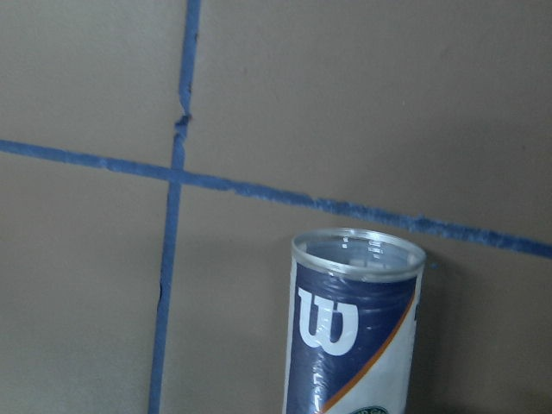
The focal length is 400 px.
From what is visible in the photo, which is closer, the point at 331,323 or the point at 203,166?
the point at 331,323

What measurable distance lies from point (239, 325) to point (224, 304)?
0.019m

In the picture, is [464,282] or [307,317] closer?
[307,317]

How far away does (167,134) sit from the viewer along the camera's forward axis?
268 millimetres

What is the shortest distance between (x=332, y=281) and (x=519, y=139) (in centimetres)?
13.1

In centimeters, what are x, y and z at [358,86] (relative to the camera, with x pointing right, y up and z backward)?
(4.8, 7.2, -23.4)

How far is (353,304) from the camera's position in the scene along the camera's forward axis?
0.201 metres

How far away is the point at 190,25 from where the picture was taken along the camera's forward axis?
247 mm

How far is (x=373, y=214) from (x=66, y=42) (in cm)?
23.1

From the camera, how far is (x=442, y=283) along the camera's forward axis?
0.818 feet

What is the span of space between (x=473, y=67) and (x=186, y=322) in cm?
25.2

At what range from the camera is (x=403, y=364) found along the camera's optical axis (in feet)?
0.708

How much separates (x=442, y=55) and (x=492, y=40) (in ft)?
0.084

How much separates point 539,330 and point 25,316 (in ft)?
1.255

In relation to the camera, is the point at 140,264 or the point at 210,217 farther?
the point at 140,264

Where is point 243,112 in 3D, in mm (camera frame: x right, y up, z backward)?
(-21, 61, -253)

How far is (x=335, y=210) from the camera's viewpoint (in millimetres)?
254

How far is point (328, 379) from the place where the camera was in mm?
211

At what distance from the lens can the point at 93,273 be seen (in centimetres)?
30.9

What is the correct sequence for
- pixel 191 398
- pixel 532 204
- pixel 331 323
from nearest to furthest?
pixel 331 323
pixel 532 204
pixel 191 398

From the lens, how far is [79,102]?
276 millimetres

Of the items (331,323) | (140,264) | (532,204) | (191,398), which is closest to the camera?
(331,323)

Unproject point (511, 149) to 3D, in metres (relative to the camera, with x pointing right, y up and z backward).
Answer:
(0.131, 0.033, -0.224)
